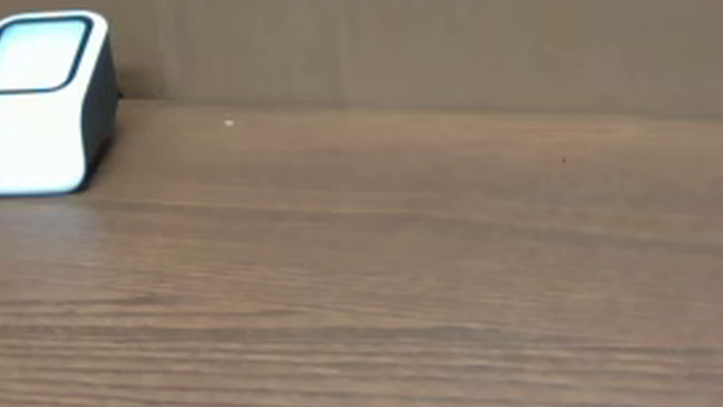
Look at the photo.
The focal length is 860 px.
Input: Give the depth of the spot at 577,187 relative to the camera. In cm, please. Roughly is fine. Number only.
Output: 52
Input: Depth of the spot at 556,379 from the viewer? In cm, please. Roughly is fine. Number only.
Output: 38
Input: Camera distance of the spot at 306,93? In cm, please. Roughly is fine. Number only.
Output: 66
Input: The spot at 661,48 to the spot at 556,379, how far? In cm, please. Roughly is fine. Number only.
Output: 30
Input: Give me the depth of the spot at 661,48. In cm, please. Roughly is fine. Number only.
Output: 58
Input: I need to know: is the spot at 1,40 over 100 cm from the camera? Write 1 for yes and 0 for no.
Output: 0
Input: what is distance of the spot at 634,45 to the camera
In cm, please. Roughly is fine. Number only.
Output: 58
